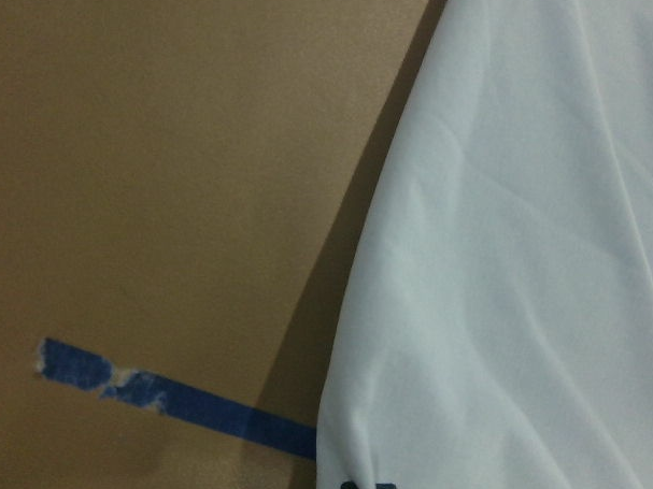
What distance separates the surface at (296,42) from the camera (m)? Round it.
0.16 meters
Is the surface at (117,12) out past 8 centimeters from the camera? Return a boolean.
true
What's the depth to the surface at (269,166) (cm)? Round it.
16 centimeters
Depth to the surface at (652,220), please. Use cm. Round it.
25 centimeters
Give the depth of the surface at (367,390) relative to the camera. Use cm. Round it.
16 centimeters
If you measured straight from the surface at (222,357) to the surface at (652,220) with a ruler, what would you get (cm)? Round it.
23 centimeters
